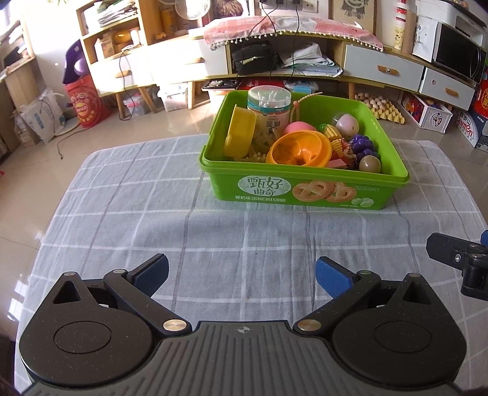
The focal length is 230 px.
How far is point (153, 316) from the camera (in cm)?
6.3
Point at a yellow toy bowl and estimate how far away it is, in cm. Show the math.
Pixel: (243, 121)
Edges: (228, 129), (253, 136)
Size in the image = sqrt((253 - 228)^2 + (136 - 129)^2) = 26 px
True size ≈ 3.3 cm
Depth = focal length * true size / size in the image = 230 * 3.3 / 26 = 29.2 cm
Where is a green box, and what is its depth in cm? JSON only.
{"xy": [241, 182], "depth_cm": 25.8}
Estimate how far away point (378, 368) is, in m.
0.037
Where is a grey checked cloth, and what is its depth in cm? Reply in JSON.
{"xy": [243, 261], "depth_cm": 24.0}
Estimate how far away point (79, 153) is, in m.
1.020
